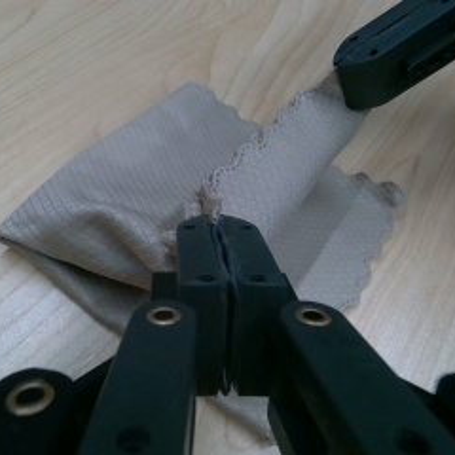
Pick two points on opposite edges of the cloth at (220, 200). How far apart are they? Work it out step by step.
Real size ≈ 16.9 cm
Opposite edges: (1, 223), (396, 183)
Size in pixels = √((396 - 1)² + (223 - 183)²) = 397 px
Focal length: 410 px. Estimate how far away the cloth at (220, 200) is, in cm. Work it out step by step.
Distance from the camera = focal length · real size / size in pixels = 410 · 16.9 / 397 = 17.5 cm
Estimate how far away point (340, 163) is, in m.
0.204
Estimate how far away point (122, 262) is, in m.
0.131
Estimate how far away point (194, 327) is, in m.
0.068
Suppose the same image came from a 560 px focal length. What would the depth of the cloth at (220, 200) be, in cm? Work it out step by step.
Distance from the camera = focal length · real size / size in pixels = 560 · 16.9 / 397 = 23.8 cm
